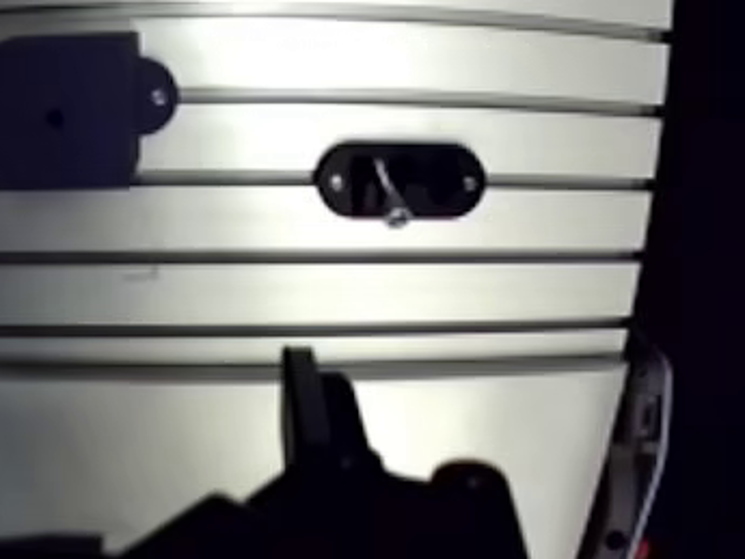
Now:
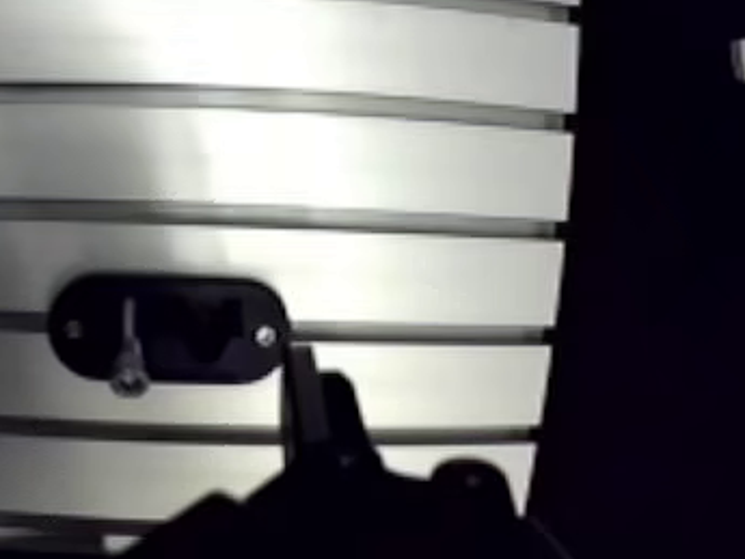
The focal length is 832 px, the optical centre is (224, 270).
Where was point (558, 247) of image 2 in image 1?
[657, 122]
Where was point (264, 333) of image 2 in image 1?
[468, 180]
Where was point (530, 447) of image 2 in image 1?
[635, 266]
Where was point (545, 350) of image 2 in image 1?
[647, 195]
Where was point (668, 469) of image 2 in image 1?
[701, 313]
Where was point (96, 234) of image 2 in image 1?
[346, 112]
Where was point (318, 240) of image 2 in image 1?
[499, 116]
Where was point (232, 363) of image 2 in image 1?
[445, 203]
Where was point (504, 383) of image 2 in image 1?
[618, 217]
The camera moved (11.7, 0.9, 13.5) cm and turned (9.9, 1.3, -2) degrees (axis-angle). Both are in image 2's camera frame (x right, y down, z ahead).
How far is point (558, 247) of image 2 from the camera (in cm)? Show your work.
Same point in image 1: (657, 122)
Lens distortion: too large to triangulate
Estimated depth ~ 35.9 cm
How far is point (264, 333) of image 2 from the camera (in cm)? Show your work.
Same point in image 1: (468, 180)
Lens distortion: too large to triangulate
Estimated depth ~ 34.8 cm
